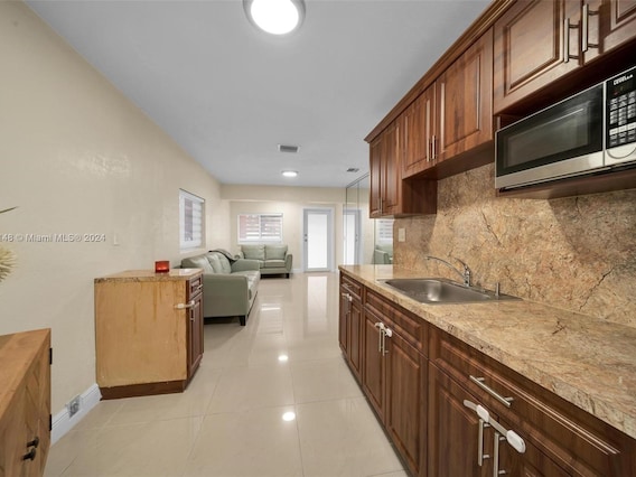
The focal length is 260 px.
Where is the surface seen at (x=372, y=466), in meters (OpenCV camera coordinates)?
(0.31, 1.29, 1.44)

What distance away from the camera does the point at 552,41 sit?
3.20 ft

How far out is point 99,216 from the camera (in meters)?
2.07

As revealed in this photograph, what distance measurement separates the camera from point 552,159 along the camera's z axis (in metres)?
0.94

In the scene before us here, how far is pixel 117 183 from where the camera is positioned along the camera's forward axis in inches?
90.6

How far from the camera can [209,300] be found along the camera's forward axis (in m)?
3.47

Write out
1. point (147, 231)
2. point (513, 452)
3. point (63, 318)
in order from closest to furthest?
point (513, 452) < point (63, 318) < point (147, 231)

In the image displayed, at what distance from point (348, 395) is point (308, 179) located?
16.7ft

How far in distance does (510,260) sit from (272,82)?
2.24 metres

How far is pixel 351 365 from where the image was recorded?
2327 millimetres

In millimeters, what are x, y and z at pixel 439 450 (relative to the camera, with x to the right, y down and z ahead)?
(519, 905, 1086)

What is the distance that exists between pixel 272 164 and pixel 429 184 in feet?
11.2

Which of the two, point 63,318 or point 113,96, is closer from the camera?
point 63,318

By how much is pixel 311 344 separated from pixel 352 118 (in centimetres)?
265

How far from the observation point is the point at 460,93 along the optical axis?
1436 millimetres

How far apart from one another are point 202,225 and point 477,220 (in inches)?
199

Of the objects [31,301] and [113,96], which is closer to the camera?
[31,301]

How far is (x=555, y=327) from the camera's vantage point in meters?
0.96

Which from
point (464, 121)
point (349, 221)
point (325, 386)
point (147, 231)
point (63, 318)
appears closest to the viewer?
point (464, 121)

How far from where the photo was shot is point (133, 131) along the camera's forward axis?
102 inches

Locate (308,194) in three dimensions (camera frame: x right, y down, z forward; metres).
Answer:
(-0.27, -1.29, 7.48)

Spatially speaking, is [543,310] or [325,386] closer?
[543,310]

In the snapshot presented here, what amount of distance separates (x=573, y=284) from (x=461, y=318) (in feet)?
1.99
